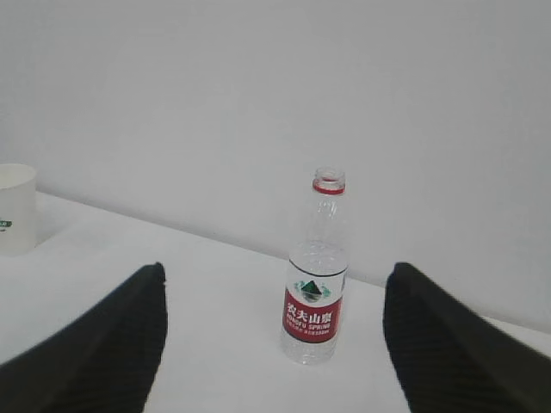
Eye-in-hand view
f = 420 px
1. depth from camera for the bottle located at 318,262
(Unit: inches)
16.5
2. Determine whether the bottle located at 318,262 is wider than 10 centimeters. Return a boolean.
False
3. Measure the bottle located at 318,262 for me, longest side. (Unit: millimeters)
217
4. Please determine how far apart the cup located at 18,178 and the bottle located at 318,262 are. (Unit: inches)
18.9
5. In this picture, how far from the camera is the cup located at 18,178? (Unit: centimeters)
62.8
